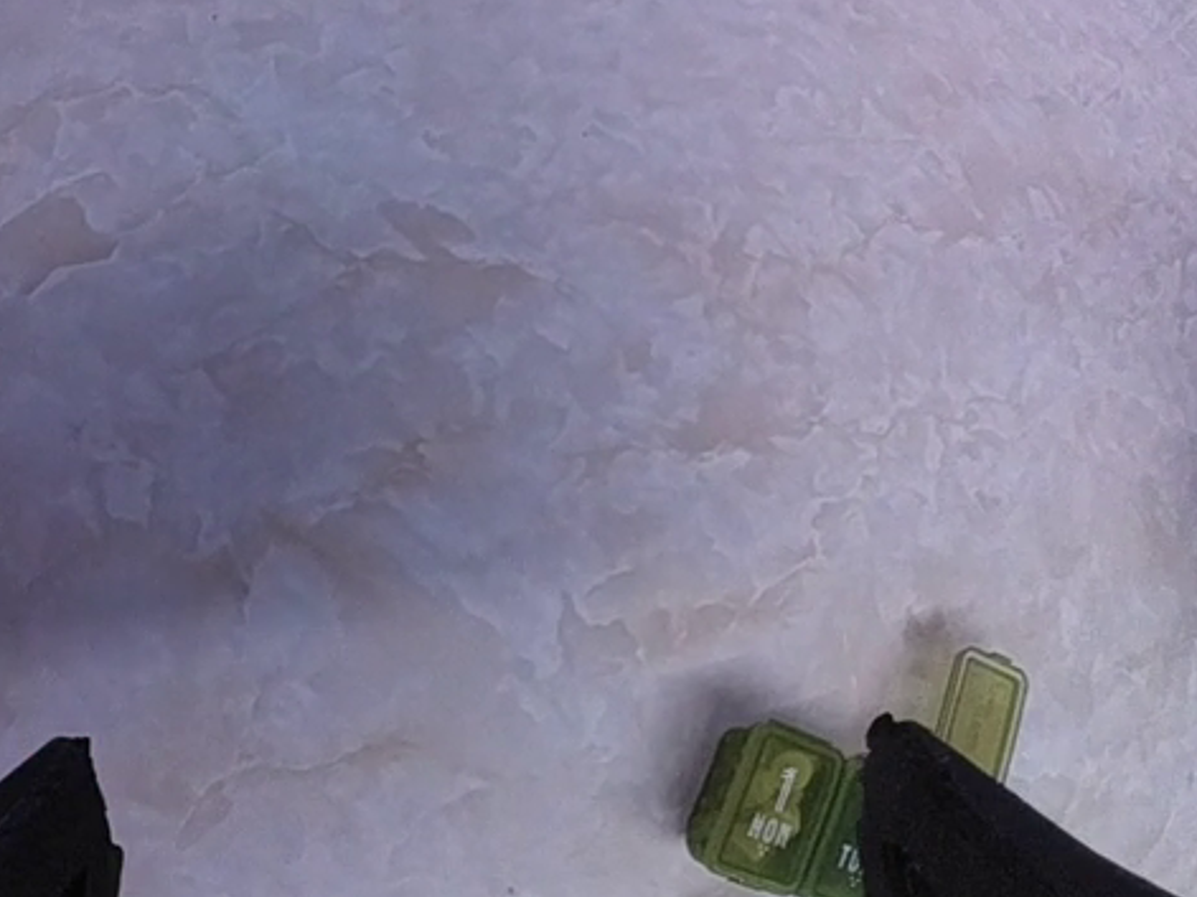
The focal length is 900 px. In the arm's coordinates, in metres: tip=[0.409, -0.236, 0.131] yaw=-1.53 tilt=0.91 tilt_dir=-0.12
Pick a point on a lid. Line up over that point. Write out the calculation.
Lid: at (982, 712)
Going straight down, the gripper lands at: (384, 763)
Offset right in the image ≈ 0.167 m
Offset up in the image ≈ -0.001 m
Image right, in the arm's axes = (cos(yaw), sin(yaw)) = (cos(-1.53), sin(-1.53)) = (0.041, -0.999)
Image up, in the arm's axes = (-sin(yaw), cos(yaw)) = (0.999, 0.041)
Move = offset right × image right + offset up × image up = 0.167 × (0.041, -0.999) + (-0.001) × (0.999, 0.041) = (0.006, -0.167) m
Goal = tip + move = (0.409, -0.236) + (0.006, -0.167) = (0.415, -0.403) m
Distance to move = √(0.006² + (-0.167)²) = 0.167 m
Lined up before moving (within 0.02 m)? 0.167 ≥ 0.02, so no
